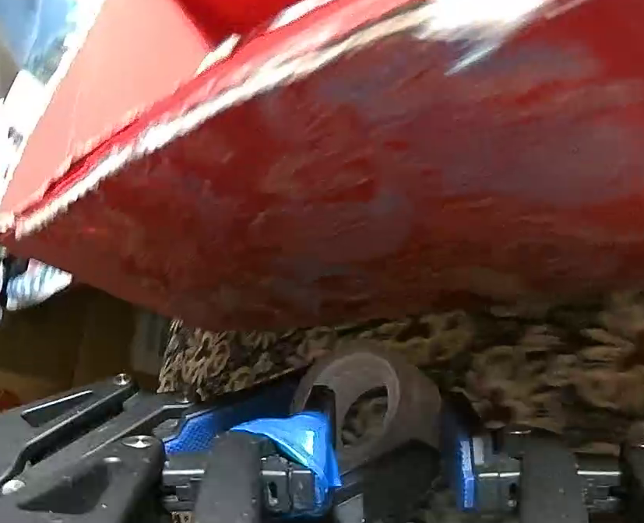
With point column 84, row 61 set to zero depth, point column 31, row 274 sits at 40cm.
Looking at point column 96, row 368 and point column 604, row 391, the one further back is point column 96, row 368.
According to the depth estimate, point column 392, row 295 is 20cm from the camera.
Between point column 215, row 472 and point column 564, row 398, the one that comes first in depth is point column 215, row 472.
